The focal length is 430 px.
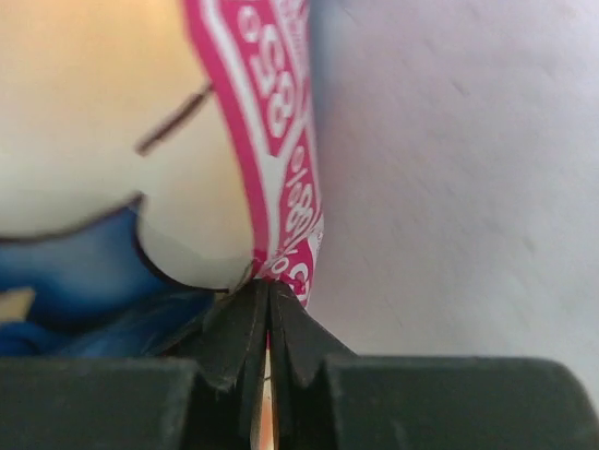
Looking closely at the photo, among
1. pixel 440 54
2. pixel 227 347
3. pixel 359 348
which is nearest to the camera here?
pixel 227 347

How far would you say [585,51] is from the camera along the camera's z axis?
3.47 inches

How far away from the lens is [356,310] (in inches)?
7.37

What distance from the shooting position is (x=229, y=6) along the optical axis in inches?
3.11

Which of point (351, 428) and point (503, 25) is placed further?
point (503, 25)

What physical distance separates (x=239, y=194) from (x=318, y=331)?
0.04m

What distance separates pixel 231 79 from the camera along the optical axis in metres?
0.09

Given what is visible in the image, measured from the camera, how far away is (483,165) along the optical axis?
11.5 centimetres

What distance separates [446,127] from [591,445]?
0.10 meters

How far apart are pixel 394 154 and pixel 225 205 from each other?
2.37 inches

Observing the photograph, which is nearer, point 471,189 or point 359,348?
point 471,189

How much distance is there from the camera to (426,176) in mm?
129

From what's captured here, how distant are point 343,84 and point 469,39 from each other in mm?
42

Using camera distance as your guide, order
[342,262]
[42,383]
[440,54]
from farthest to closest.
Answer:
[342,262] > [440,54] > [42,383]

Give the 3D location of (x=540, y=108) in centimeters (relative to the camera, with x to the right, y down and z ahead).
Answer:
(5.4, -2.6, 9.9)

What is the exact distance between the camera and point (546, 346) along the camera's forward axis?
0.13 m

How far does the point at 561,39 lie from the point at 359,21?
5.2 centimetres

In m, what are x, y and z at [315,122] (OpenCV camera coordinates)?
(0.006, -0.036, 0.152)

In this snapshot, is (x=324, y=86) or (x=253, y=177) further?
(x=324, y=86)

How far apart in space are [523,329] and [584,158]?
0.182 ft

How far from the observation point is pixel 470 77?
10.7cm

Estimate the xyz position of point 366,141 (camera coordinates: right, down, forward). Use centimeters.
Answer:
(2.1, -2.7, 14.0)

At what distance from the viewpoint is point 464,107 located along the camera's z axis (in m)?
0.11
